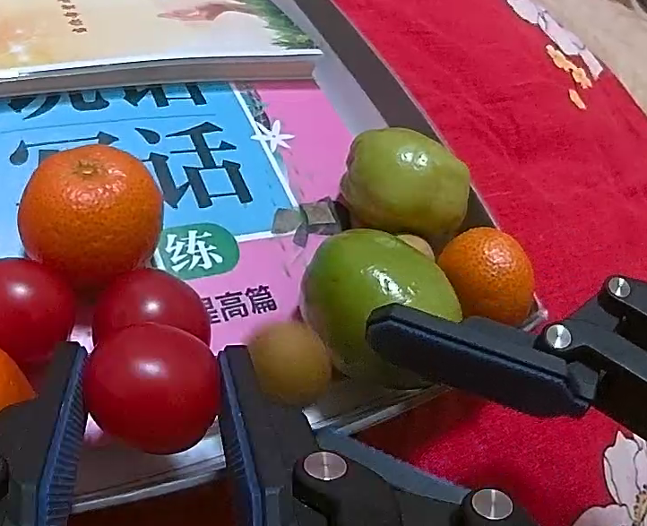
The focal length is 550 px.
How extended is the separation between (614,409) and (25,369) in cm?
14.9

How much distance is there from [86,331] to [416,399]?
93 millimetres

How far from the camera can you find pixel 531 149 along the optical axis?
0.320 meters

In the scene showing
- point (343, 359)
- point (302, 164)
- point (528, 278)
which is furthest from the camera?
point (302, 164)

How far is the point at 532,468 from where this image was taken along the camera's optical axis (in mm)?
195

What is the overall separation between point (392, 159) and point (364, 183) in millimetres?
13

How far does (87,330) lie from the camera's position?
0.143 meters

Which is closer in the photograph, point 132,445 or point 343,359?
point 132,445

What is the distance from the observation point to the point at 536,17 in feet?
1.383

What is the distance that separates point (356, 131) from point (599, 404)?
6.37 inches

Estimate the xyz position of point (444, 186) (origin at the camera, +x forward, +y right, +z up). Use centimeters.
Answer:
(19.4, 4.4, 2.6)

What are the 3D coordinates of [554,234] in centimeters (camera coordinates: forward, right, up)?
(27.4, 12.3, 1.2)

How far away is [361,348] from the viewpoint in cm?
15.4

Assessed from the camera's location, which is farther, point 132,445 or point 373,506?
point 132,445

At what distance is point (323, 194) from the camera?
0.216m

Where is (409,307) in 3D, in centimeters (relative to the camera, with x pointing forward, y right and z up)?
(14.0, 2.2, -1.1)

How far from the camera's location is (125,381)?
0.326 feet

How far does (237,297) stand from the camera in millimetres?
173

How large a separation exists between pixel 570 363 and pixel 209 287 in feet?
0.356

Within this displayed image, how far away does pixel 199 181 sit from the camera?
0.626 feet

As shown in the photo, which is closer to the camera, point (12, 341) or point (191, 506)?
point (12, 341)

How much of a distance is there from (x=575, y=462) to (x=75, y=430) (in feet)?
0.645

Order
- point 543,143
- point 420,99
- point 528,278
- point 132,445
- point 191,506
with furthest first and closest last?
1. point 543,143
2. point 420,99
3. point 528,278
4. point 191,506
5. point 132,445
